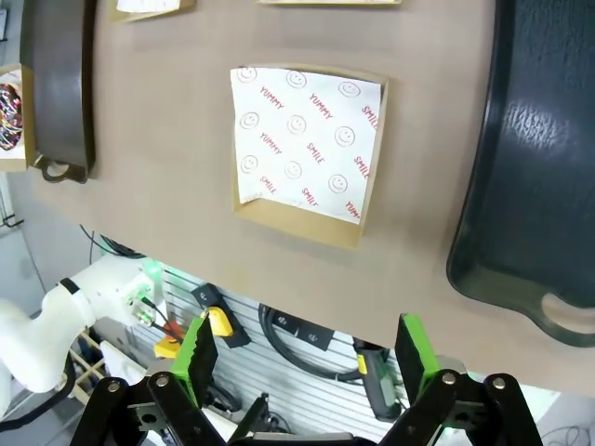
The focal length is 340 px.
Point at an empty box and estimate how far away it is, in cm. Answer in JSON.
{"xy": [301, 149], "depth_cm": 29.6}
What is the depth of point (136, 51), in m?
0.333
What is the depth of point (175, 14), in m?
0.294
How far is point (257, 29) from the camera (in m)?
0.268
